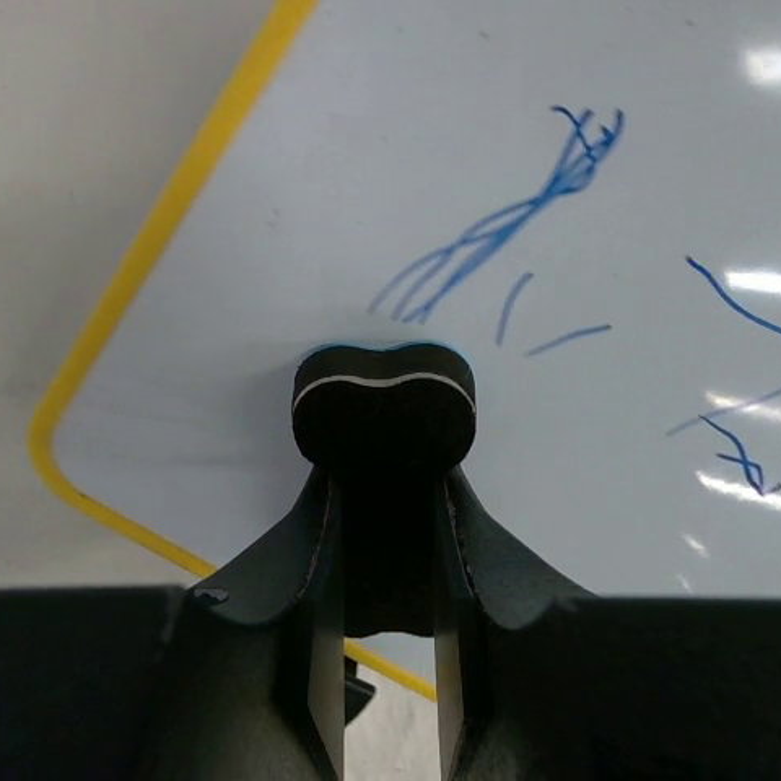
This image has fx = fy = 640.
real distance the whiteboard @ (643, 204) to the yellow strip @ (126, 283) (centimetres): 10.9
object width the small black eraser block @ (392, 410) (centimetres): 2.5
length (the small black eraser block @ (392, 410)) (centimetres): 3.7
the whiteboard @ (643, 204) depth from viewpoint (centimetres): 12.4
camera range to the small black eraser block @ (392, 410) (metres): 0.128
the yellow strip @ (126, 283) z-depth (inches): 5.5
